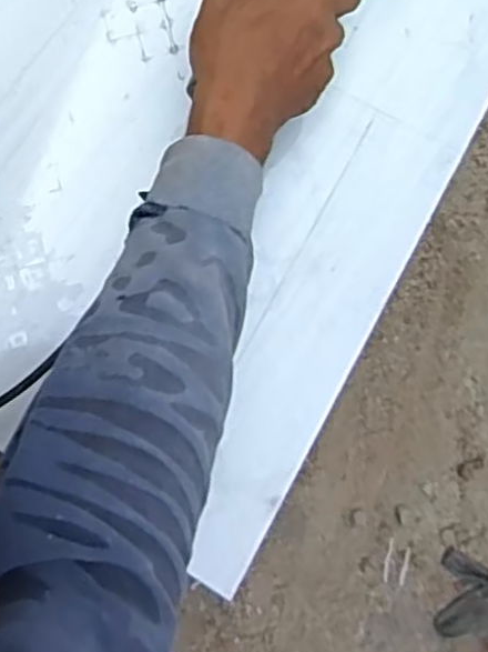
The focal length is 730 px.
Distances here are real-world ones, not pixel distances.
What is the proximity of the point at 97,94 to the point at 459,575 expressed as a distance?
46.8 centimetres

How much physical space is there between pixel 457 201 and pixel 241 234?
0.332m

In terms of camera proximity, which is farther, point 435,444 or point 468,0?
point 435,444

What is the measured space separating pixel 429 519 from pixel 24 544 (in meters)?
0.417

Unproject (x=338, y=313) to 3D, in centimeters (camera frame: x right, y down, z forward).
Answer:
(6.3, -1.2, 52.1)

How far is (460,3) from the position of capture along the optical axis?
54.3cm

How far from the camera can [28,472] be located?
31.6 cm

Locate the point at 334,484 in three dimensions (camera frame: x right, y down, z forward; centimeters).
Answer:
(6.7, 11.9, 62.7)

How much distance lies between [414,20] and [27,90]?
0.297 m

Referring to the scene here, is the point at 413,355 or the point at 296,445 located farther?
the point at 413,355

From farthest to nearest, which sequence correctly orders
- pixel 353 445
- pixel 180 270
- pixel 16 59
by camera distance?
pixel 353 445 > pixel 16 59 > pixel 180 270

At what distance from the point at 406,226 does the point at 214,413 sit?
24.3cm

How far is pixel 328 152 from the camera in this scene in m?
0.530

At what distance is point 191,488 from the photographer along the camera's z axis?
33.8 cm

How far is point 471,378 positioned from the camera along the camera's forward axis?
651 mm

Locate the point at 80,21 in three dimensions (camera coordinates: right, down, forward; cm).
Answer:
(-12.3, -23.1, 51.0)

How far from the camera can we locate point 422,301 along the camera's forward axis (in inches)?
25.17

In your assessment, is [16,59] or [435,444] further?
[435,444]

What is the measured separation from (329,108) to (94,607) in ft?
1.239

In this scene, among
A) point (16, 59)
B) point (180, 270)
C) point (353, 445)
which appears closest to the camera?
point (180, 270)

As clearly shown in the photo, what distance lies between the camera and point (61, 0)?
510mm

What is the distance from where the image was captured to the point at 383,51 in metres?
0.536

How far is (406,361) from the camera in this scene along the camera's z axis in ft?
2.089
